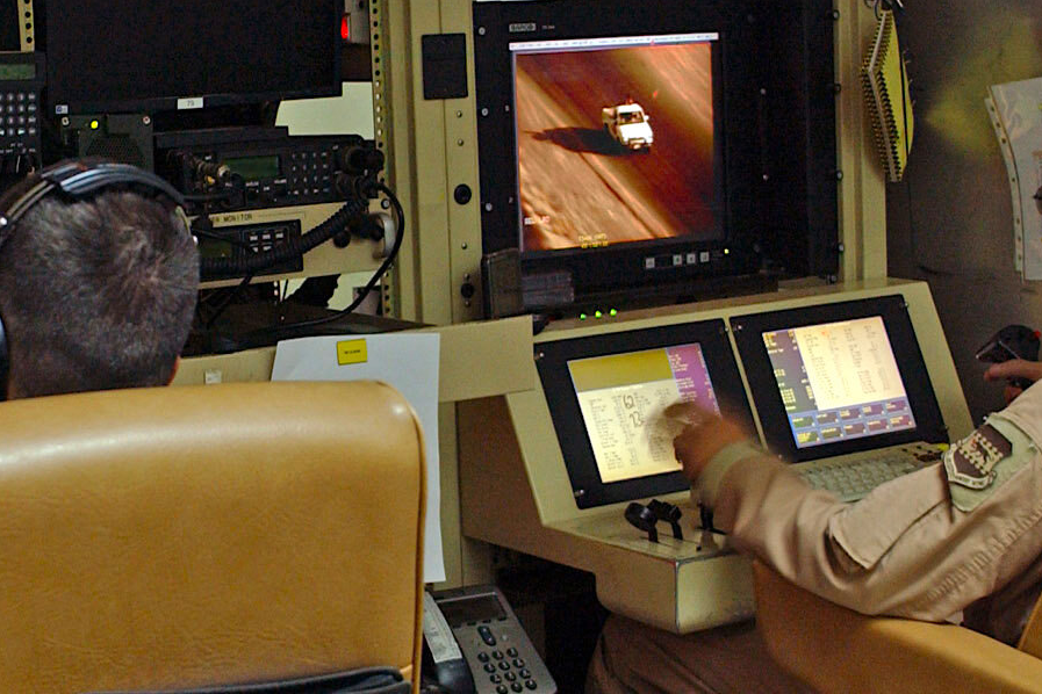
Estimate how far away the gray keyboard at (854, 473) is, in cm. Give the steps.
Edges: (805, 479), (926, 464)
Real size: about 19.4 cm
Size in the image = sqrt((926 - 805)^2 + (479 - 464)^2) = 122 px
Focal length: about 2000 px
Depth = focal length * real size / size in the image = 2000 * 19.4 / 122 = 318.0 cm
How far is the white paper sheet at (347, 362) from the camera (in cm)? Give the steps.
Edges: (420, 330), (425, 583)
Real size: about 35.4 cm
Size in the image = sqrt((425 - 420)^2 + (583 - 330)^2) = 253 px
Depth = focal length * real size / size in the image = 2000 * 35.4 / 253 = 279.8 cm
